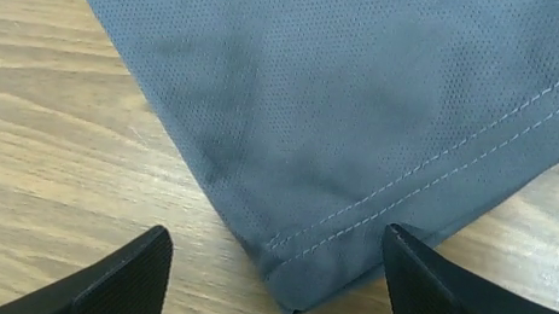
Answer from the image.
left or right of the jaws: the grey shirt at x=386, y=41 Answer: Right.
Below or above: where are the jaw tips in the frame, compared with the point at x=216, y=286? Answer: Above.
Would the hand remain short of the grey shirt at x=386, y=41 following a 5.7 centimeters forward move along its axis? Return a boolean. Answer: False
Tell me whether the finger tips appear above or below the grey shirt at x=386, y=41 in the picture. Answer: Below.
